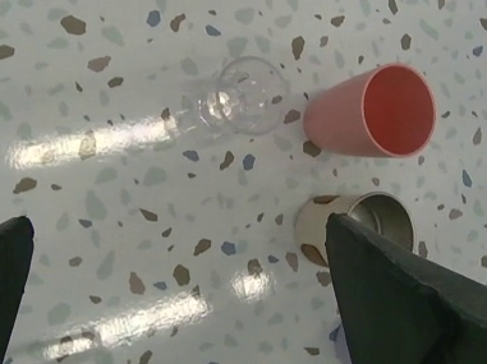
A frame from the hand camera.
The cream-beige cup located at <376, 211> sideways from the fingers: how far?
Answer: 6.4 in right
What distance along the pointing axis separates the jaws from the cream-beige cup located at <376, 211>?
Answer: roughly 6.7 in
